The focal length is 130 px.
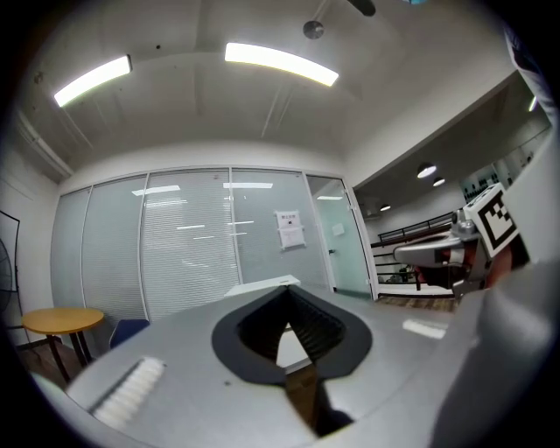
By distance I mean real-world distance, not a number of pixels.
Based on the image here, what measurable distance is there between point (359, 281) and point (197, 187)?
9.464 ft

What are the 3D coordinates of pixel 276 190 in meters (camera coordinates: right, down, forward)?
(-0.053, -0.430, 1.721)

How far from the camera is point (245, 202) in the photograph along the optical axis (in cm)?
152.8

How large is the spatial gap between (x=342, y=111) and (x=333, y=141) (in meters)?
0.676

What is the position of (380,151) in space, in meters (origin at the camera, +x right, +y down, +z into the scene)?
(1.592, -1.136, 1.664)

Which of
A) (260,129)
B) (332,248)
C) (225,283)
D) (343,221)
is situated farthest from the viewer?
(332,248)

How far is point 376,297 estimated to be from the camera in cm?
175.9

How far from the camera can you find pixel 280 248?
1.508 m

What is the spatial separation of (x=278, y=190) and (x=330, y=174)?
108.9 cm

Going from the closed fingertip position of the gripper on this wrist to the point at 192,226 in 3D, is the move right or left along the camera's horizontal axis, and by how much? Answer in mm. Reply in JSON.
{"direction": "left", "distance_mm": 944}

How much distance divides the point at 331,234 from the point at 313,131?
219.3 cm

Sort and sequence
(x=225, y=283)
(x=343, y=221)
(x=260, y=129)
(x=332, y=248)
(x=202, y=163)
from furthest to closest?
(x=332, y=248)
(x=343, y=221)
(x=260, y=129)
(x=202, y=163)
(x=225, y=283)

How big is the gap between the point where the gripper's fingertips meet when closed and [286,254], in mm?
1442

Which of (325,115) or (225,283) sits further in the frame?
(325,115)

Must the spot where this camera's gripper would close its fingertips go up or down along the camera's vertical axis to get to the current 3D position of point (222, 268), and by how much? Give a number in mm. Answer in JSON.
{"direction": "down", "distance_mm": 414}

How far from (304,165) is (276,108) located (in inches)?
41.28

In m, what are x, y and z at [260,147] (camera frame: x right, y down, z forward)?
(-0.313, -1.146, 1.833)

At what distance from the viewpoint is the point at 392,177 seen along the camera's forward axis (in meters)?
4.119

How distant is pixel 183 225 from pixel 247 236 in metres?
0.710

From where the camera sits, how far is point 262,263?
139.1cm

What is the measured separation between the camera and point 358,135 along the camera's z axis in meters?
1.964

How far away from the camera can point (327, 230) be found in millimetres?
2726

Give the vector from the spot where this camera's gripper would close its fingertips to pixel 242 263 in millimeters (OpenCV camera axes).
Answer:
(-409, 384, 1213)

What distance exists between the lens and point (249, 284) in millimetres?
809

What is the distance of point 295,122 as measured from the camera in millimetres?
2230

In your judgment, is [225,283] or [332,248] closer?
[225,283]

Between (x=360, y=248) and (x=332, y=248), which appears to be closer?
(x=360, y=248)
